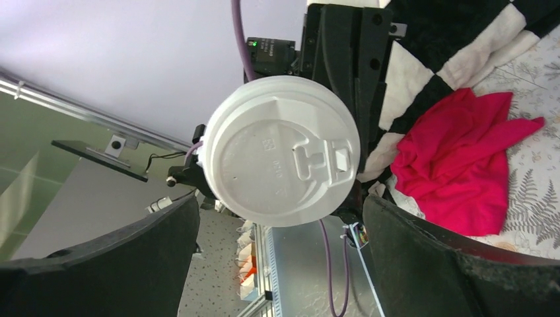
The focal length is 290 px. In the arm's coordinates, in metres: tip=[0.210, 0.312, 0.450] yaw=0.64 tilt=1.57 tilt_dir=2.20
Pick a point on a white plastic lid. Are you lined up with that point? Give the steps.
White plastic lid: pixel (279, 153)
Going straight down, the gripper lands at: (281, 196)
Offset right in the image ≈ 0.016 m
Offset up in the image ≈ 0.012 m
Image right, in the arm's axes = (cos(yaw), sin(yaw)) = (cos(0.64), sin(0.64)) = (0.802, 0.597)
Image up, in the arm's axes = (-sin(yaw), cos(yaw)) = (-0.597, 0.802)
Move = offset right × image right + offset up × image up = 0.016 × (0.802, 0.597) + 0.012 × (-0.597, 0.802) = (0.006, 0.019) m
Goal = tip + move = (0.210, 0.312) + (0.006, 0.019) = (0.216, 0.331) m
Length of the move = √(0.006² + 0.019²) = 0.01992 m
Lined up (within 0.02 m)? 0.01992 < 0.02, so yes
